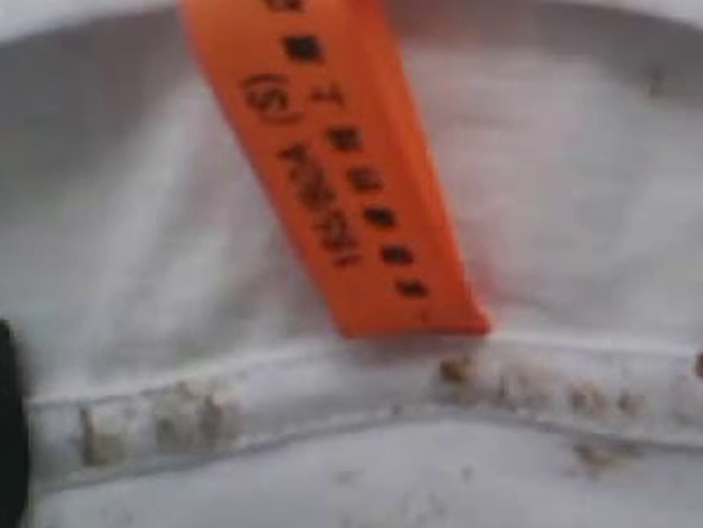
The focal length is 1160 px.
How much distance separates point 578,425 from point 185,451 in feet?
0.136

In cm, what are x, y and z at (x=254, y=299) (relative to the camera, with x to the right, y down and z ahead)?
(-1.0, 0.3, 12.2)

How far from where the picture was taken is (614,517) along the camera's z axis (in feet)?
0.421

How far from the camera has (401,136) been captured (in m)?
0.100

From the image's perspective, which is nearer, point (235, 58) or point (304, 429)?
point (235, 58)

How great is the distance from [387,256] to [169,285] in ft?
0.086

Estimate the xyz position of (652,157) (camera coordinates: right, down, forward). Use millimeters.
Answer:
(29, -10, 112)

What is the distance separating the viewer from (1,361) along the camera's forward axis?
120 mm

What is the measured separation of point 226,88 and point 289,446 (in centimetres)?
4.8

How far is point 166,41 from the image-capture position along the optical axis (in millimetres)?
111

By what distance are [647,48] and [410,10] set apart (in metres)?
0.023

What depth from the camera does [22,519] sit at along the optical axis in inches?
5.27

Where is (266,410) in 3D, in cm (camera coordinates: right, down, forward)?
(-0.9, 1.5, 12.7)

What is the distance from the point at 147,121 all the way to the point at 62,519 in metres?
0.046

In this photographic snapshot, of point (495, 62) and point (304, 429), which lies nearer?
point (495, 62)

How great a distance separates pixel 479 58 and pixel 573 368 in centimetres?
3.4

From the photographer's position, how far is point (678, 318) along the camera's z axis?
11.8 centimetres

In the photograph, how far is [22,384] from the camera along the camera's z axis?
0.416ft

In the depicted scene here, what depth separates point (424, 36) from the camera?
107 millimetres

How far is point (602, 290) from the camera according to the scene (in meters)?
0.116

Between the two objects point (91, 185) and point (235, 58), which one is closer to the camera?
point (235, 58)
